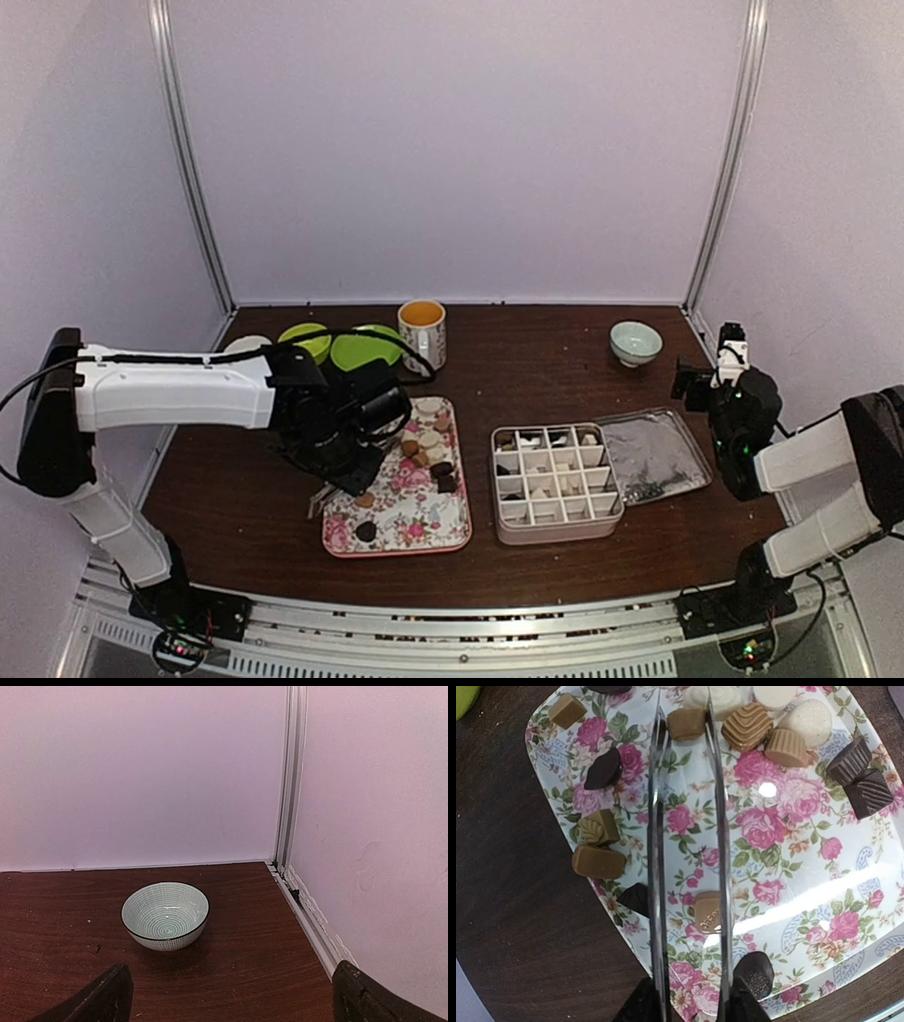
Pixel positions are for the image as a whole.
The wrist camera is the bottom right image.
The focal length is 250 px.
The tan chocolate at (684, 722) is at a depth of 5.2 inches.
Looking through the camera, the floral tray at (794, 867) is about 5.7 inches away.
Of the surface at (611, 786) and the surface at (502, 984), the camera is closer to the surface at (611, 786).
